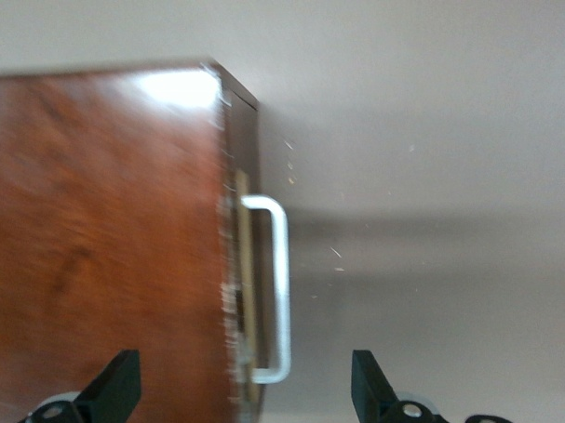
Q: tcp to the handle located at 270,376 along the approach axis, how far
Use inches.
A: I'd say 5.7 inches.
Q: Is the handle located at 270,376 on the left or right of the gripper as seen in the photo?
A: The handle located at 270,376? right.
